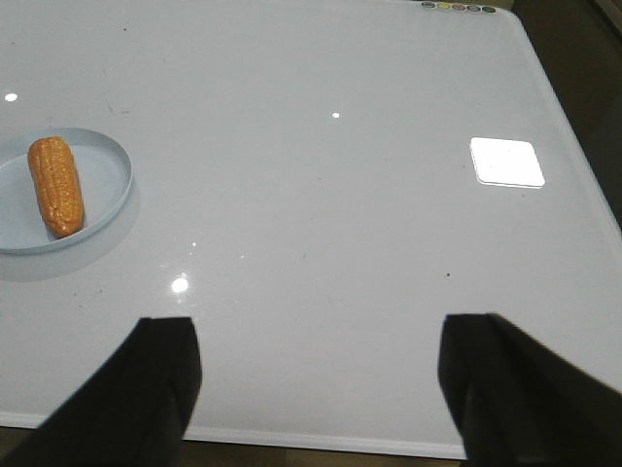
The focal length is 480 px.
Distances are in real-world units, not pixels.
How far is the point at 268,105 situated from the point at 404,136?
0.19 meters

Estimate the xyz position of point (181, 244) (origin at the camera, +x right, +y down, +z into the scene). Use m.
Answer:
(-0.132, 0.023, 0.501)

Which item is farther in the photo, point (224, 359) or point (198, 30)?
point (198, 30)

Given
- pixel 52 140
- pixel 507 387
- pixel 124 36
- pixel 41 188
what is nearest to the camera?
pixel 507 387

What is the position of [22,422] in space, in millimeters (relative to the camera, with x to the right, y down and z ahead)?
(-223, 157, 378)

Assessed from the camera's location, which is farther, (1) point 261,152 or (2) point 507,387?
(1) point 261,152

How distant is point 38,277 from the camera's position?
46.6 cm

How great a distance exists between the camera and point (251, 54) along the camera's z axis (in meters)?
0.74

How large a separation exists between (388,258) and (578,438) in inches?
17.13

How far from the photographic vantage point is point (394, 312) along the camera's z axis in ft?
1.52

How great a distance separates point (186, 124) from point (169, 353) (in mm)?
570

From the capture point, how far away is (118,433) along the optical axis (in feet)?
0.25

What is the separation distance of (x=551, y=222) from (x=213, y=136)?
419 millimetres

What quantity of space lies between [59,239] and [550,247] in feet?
1.70

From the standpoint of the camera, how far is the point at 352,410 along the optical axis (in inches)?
15.76

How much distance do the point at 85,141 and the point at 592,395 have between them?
2.006 feet

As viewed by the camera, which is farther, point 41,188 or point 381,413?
point 41,188

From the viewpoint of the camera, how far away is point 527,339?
9.5 centimetres

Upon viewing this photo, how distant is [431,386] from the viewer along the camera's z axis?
0.42 meters

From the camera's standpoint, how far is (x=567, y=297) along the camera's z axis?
487 mm

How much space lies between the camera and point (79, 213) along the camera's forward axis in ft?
1.61

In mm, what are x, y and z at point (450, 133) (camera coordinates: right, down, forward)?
(192, -119, 646)

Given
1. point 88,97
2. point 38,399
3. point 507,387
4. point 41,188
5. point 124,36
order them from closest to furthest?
point 507,387, point 38,399, point 41,188, point 88,97, point 124,36
